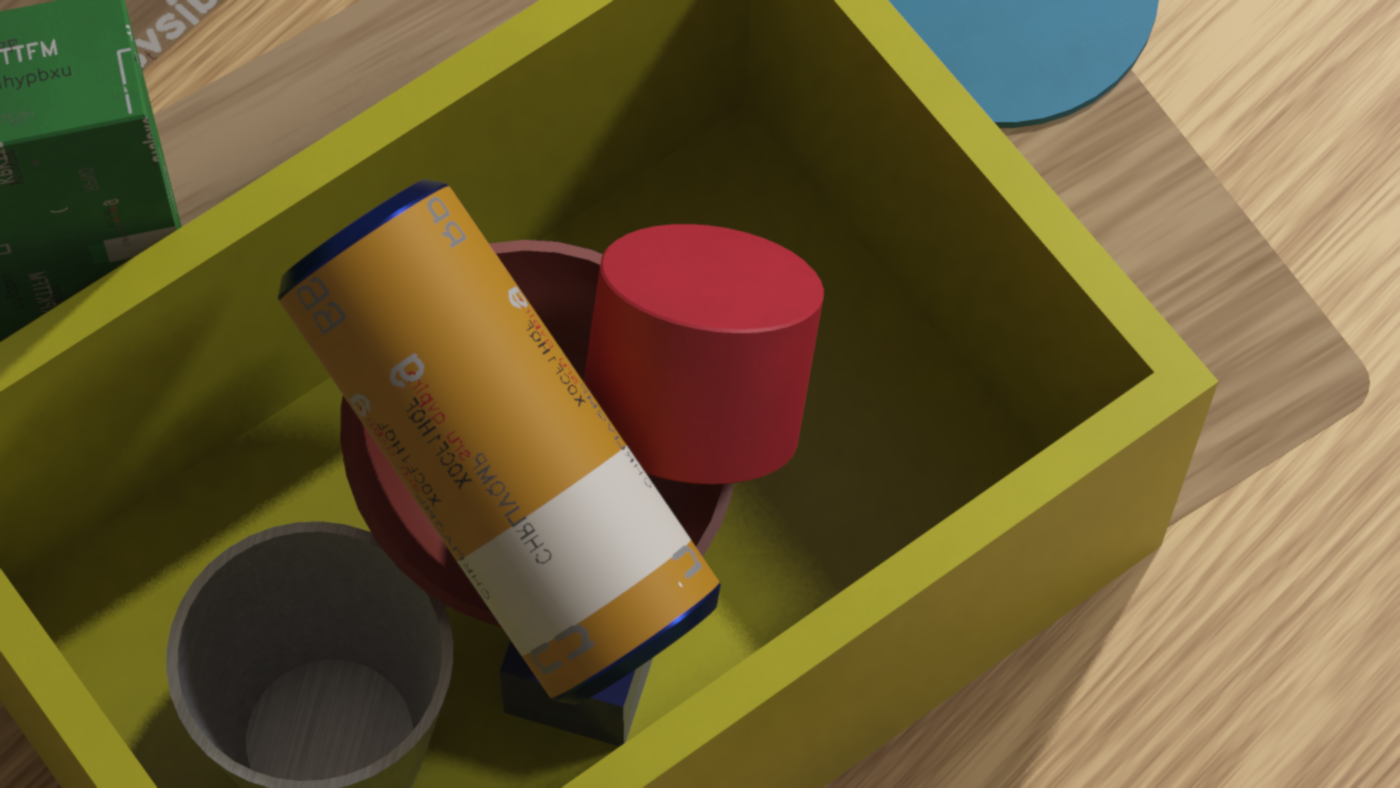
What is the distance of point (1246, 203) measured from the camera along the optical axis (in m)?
1.156

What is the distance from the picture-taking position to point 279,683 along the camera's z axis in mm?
1081

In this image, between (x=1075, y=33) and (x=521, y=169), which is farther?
(x=1075, y=33)

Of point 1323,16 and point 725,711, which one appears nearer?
point 725,711

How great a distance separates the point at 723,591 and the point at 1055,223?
0.521ft

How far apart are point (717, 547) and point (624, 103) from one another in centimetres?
13.3

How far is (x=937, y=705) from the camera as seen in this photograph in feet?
3.570

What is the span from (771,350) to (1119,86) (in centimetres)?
24.1

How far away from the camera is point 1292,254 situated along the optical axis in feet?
3.770

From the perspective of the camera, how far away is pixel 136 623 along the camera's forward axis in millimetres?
1092

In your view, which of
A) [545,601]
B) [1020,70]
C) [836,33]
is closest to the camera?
[545,601]

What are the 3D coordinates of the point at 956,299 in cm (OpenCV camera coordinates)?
(7.5, -2.8, 110.0)

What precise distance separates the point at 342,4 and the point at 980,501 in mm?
307

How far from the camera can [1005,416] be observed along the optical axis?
3.683 feet

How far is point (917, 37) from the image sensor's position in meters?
1.040

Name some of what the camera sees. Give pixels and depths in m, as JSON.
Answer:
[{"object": "can", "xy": [499, 441], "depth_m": 0.952}]

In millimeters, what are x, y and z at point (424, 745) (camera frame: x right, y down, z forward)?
(-75, 95, 1025)

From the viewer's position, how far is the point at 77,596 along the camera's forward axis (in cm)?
109.5
